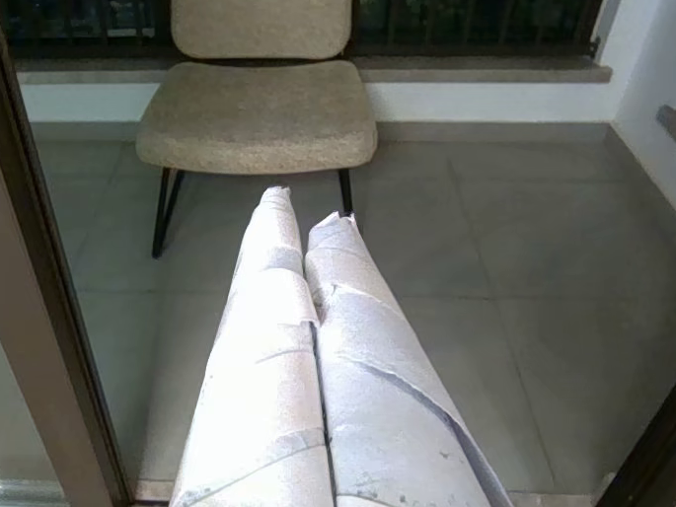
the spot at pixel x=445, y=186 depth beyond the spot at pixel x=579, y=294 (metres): 0.35
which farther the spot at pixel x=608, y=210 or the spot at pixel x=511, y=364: spot at pixel x=608, y=210
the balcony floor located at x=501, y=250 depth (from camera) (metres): 1.95
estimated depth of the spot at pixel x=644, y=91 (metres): 2.24
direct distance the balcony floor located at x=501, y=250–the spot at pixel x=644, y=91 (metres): 0.77
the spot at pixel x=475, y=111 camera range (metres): 2.42
